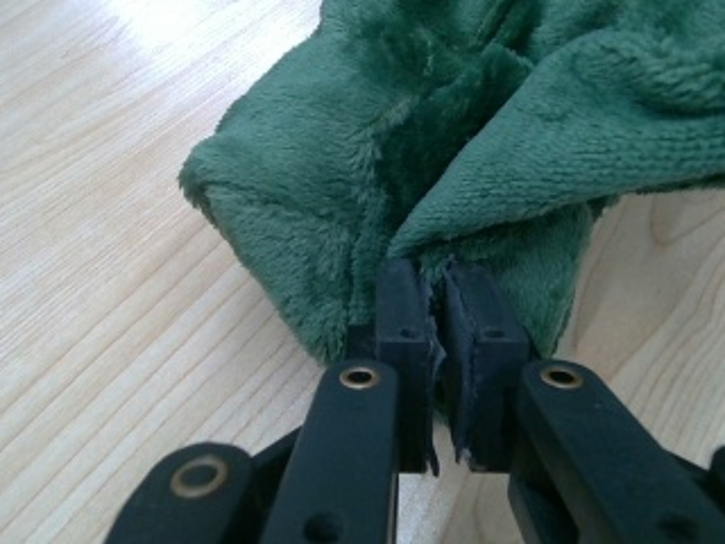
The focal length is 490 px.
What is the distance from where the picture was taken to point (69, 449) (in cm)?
14.3

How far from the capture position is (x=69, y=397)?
0.498 feet

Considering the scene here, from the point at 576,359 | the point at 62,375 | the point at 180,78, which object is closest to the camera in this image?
the point at 576,359

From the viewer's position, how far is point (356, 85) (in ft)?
0.356

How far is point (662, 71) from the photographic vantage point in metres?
0.079

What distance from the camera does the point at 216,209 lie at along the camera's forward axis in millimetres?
112

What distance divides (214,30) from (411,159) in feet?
0.600

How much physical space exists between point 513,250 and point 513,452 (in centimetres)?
4.5

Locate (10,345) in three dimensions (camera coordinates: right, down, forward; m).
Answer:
(-0.117, 0.024, 0.166)

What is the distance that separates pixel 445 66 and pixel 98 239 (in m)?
0.143

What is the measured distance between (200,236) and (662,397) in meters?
0.151

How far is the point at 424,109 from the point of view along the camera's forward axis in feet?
0.343

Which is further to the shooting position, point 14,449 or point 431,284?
point 14,449

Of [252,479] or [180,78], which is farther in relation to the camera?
[180,78]

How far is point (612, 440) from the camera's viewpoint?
5.6cm

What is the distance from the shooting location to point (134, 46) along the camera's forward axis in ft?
0.807

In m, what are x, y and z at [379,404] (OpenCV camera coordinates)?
(0.002, 0.018, 0.065)
